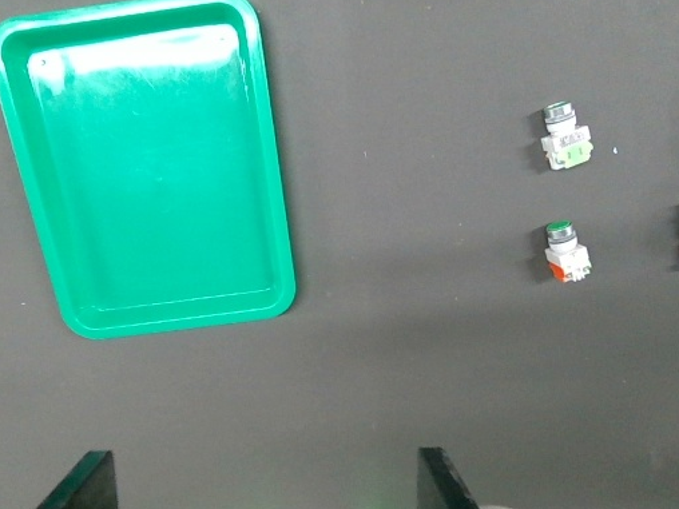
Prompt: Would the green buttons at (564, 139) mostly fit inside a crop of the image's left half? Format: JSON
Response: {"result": "no"}

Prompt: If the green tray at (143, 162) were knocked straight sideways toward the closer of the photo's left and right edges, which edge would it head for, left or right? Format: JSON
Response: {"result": "left"}

